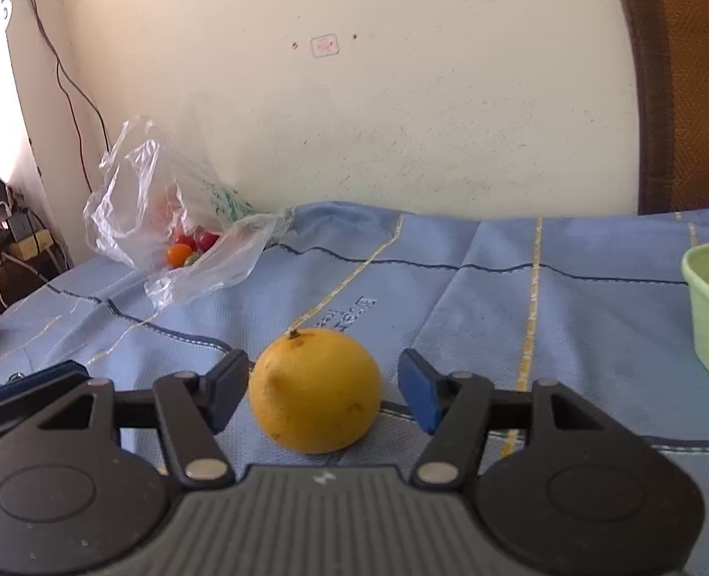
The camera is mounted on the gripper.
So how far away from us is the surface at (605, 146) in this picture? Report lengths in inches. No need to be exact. 12
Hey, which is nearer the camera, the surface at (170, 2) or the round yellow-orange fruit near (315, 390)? round yellow-orange fruit near (315, 390)
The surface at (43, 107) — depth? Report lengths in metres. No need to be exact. 0.53
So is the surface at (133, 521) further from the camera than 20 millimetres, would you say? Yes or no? Yes.
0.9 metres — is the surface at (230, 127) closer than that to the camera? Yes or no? Yes.
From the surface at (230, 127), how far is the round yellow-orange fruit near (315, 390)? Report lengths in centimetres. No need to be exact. 46
